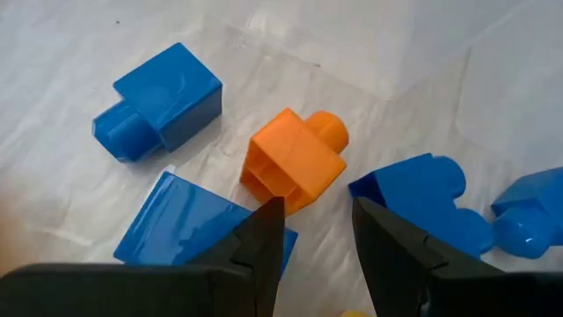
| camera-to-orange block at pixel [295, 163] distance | 10.4 cm. |
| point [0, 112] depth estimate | 14.4 cm. |
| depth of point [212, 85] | 13.9 cm. |
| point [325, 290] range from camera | 15.3 cm. |
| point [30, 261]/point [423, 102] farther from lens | Point [423, 102]. |
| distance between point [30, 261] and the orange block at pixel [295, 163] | 13.1 cm. |
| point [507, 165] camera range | 20.5 cm. |
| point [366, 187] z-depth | 15.3 cm. |
